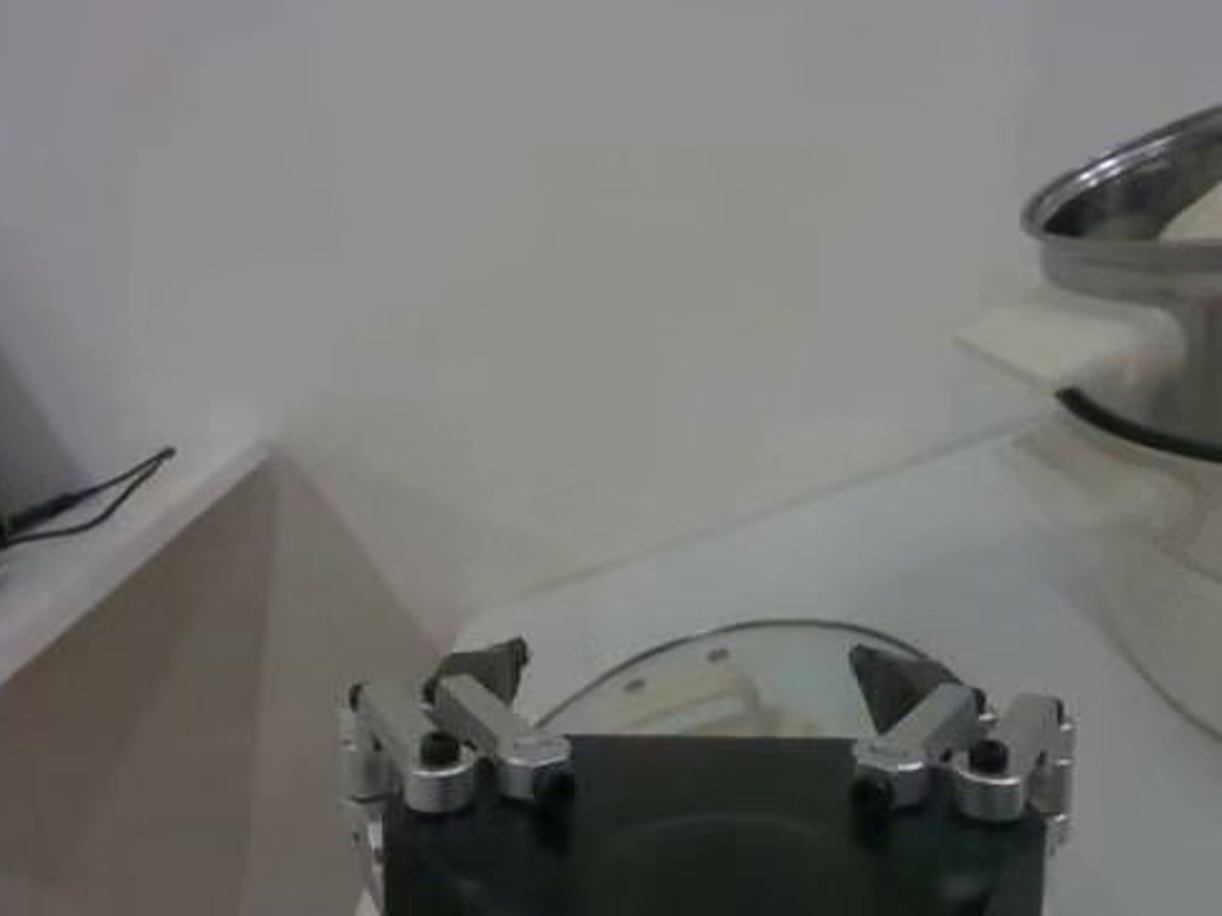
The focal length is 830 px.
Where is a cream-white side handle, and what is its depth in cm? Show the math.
Position in the image: (1063, 337)
Edge pixels: (975, 323), (1181, 367)
Size in pixels = √((1181 - 975)² + (367 - 323)²) = 211 px
Actual size ≈ 7.6 cm
Distance from the camera = focal length × actual size / size in pixels = 830 × 7.6 / 211 = 29.9 cm
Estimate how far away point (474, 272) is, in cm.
60.2
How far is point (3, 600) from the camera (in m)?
0.454
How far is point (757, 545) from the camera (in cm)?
62.5
